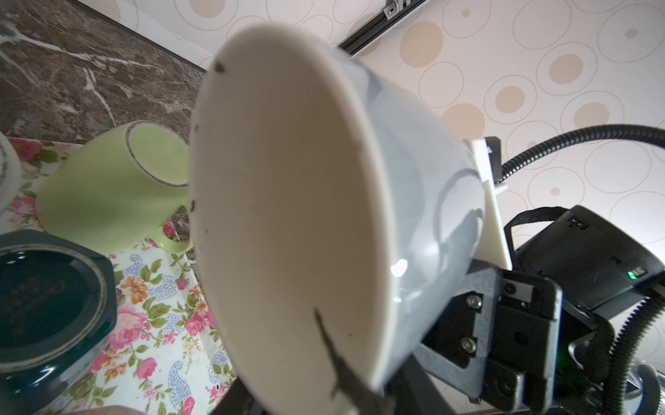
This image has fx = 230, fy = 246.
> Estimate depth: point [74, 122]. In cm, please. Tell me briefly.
The depth of point [74, 122] is 23.8 cm.
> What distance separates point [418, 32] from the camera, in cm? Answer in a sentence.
Seen from the camera, point [418, 32] lies at a depth of 59.7 cm.
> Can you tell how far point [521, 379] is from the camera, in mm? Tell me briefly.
From the lens, point [521, 379] is about 116 mm away.
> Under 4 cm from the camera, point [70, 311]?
no
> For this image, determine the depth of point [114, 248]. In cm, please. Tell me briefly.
From the lens, point [114, 248] is about 21.0 cm away.
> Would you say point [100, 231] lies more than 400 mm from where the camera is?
no
